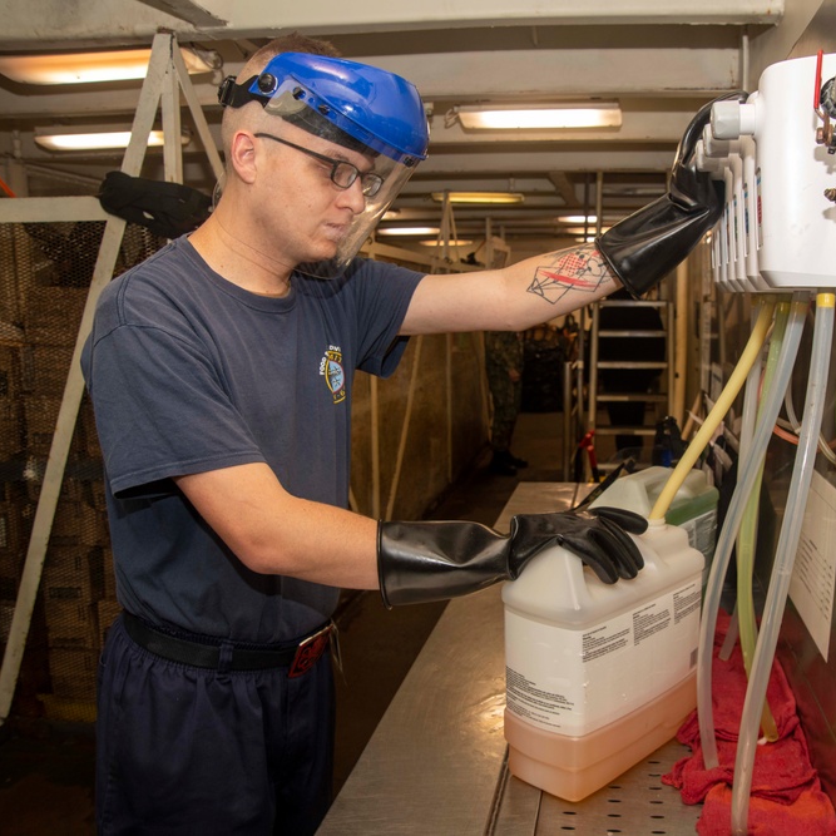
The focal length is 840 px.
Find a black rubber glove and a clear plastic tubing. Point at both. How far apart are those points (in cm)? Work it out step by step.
Black rubber glove: pixel (499, 555), depth ≈ 94.5 cm
Clear plastic tubing: pixel (733, 527), depth ≈ 92.2 cm
Offset in the image plane ≈ 26.2 cm
Depth offset = 94.5 − 92.2 = 2.3 cm
Total distance = √(offset in the image plane² + depth offset²) = √(26.2² + 2.3²) = 26.3 cm
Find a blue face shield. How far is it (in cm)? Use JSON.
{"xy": [345, 123], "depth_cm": 96.8}
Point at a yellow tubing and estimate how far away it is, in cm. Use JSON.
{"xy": [713, 415], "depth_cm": 94.4}
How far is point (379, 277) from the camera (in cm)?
126.5
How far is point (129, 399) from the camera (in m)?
0.890
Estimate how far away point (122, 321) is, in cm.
90.3
